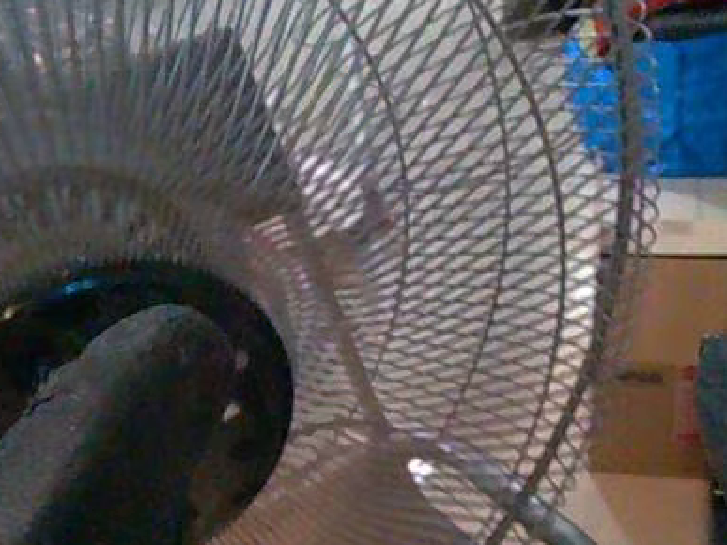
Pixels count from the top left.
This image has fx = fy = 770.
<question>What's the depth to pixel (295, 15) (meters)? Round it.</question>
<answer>0.21 m.</answer>
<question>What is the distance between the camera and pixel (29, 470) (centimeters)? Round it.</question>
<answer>Roughly 6 cm.</answer>
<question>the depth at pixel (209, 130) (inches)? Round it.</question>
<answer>Around 8 in.</answer>
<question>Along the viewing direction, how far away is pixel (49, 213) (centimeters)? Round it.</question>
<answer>About 19 cm.</answer>
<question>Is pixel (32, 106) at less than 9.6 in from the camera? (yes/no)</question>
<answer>yes</answer>
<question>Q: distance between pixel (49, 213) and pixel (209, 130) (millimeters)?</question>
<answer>Roughly 46 mm in a straight line.</answer>
